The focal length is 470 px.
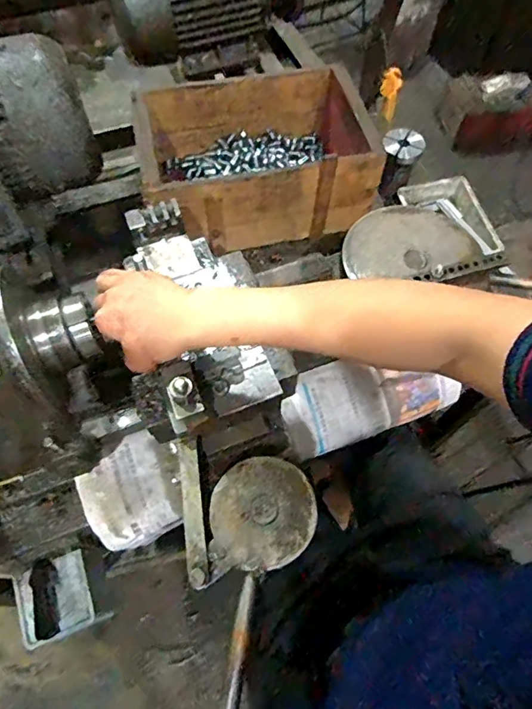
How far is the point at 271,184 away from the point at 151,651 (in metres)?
1.16

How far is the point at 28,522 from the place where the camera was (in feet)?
1.99

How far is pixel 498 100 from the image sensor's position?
201.6cm

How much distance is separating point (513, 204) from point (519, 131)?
36.7cm

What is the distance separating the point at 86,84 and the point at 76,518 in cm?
92.4

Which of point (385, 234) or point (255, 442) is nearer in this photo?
point (255, 442)

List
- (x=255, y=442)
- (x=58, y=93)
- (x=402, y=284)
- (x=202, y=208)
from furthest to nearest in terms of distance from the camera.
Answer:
(x=202, y=208), (x=58, y=93), (x=255, y=442), (x=402, y=284)

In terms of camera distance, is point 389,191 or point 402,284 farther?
point 389,191

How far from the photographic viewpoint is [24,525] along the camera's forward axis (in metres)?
0.60

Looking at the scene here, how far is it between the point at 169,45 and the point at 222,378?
2.445 feet

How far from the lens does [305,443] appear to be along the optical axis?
642 mm

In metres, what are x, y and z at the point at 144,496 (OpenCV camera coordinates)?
(-0.158, 0.184, 0.607)

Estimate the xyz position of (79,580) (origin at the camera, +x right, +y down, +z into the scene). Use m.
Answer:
(-0.248, 0.300, 0.623)

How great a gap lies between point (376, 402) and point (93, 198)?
2.095ft

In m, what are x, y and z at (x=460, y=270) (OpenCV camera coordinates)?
(0.246, -0.106, 0.592)

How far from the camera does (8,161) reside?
0.59 m

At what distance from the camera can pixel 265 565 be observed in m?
0.42

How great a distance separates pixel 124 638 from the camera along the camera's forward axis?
3.916ft

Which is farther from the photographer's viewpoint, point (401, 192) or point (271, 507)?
point (401, 192)

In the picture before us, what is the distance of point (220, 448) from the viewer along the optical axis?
48.9 cm

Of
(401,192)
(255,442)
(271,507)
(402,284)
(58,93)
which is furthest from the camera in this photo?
(401,192)

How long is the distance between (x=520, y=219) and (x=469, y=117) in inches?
23.58

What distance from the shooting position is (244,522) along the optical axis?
0.44m
